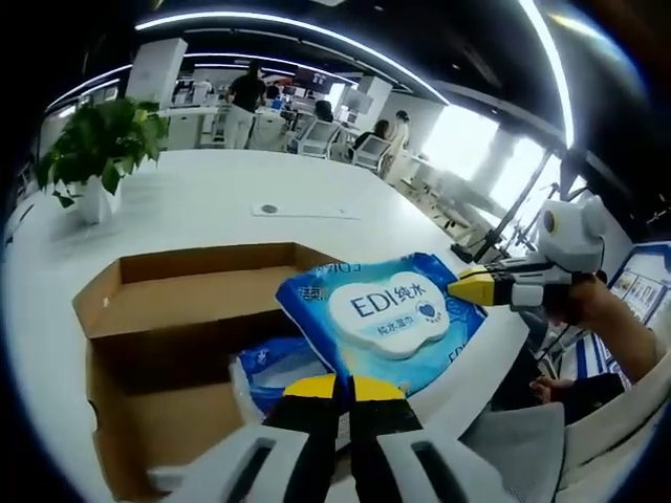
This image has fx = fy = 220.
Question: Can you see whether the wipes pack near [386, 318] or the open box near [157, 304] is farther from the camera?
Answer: Of the wipes pack near [386, 318] and the open box near [157, 304], the one sitting further away is the open box.

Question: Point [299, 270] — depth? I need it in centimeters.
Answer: From the viewpoint of this photo, point [299, 270] is 34.1 cm away.

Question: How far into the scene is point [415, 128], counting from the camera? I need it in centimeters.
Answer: Relative to the camera, point [415, 128] sits at a depth of 421.8 cm.

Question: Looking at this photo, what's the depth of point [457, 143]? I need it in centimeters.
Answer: Point [457, 143] sits 368.2 cm from the camera.

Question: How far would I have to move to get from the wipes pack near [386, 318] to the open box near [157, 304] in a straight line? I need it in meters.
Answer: Straight-line distance, the wipes pack near [386, 318] to the open box near [157, 304]: 0.243 m.

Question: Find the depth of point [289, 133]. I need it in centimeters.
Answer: Point [289, 133] is at a depth of 226.6 cm.

